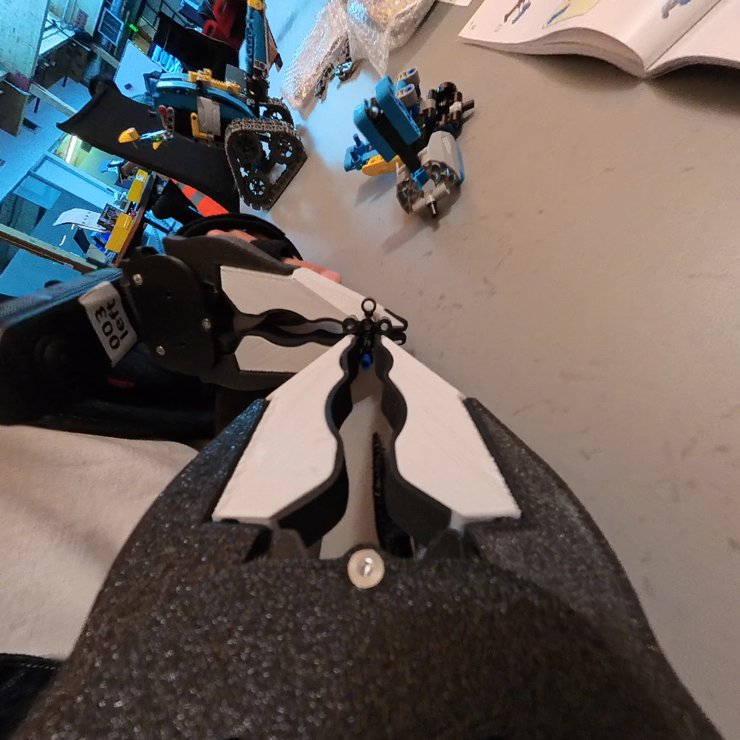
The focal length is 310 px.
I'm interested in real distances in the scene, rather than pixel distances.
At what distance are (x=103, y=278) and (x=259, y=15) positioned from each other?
1.255ft

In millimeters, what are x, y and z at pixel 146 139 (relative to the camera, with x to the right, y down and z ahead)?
(-271, -279, 376)

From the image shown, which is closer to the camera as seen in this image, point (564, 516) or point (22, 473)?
point (564, 516)

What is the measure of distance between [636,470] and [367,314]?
12.1 cm

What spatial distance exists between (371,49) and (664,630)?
463mm

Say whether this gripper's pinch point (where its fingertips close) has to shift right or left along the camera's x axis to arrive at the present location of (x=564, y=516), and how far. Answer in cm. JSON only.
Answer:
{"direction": "right", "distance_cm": 4.0}

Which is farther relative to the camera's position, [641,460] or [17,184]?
[17,184]

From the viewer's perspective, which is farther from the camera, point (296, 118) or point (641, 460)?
point (296, 118)

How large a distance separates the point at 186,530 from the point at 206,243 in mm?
146

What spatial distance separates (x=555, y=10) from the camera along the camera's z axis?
179mm

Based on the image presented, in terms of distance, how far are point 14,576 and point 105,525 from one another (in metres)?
0.048

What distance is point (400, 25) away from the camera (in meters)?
0.288

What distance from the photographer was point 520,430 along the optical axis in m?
0.134

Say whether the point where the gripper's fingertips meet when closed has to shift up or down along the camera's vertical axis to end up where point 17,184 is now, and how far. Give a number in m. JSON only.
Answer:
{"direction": "up", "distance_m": 2.687}

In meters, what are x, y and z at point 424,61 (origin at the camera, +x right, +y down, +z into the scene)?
(0.049, -0.280, 0.281)

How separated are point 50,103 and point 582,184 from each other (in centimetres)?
771.6

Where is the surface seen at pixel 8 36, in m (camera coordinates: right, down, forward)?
(-4.847, -4.469, 4.165)

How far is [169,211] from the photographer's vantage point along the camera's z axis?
9.777 feet

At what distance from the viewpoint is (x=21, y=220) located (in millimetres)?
4512

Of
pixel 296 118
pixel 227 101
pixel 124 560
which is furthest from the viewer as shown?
pixel 296 118

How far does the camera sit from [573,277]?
0.139m

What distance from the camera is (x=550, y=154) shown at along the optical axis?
16.6 cm

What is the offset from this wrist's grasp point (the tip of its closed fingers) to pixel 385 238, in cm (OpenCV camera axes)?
(1.3, -8.6, 8.7)

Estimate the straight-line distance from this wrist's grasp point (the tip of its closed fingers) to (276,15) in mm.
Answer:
1314

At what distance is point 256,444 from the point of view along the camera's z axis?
0.261ft

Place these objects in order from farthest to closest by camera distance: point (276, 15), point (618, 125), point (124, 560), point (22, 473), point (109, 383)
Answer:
point (276, 15), point (109, 383), point (22, 473), point (618, 125), point (124, 560)

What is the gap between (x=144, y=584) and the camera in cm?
5.3
